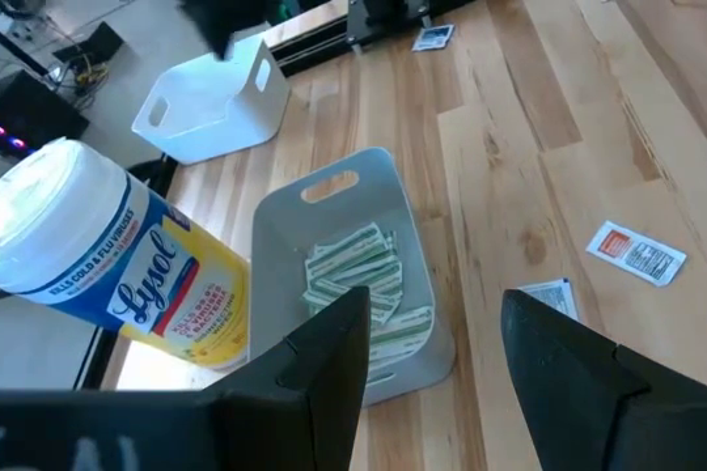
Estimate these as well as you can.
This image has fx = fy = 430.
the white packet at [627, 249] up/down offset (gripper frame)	6.2 cm down.
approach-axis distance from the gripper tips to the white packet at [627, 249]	20.5 cm.
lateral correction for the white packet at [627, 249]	16.0 cm to the right.
